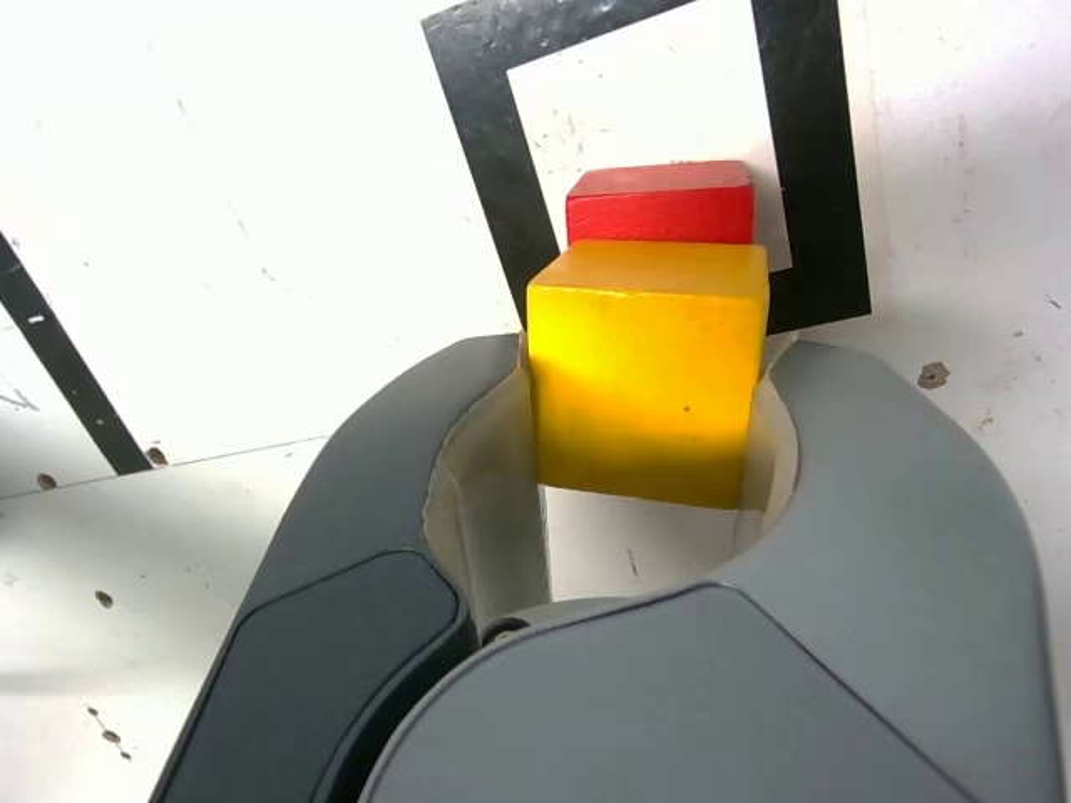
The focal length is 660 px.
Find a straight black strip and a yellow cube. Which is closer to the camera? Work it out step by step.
Straight black strip: pixel (24, 301), depth ≈ 23.8 cm
Yellow cube: pixel (645, 330), depth ≈ 10.6 cm
Depths: 10.6 < 23.8
Closer to the camera: yellow cube
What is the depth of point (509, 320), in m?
0.20
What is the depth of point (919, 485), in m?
0.07
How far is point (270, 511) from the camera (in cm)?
26.2
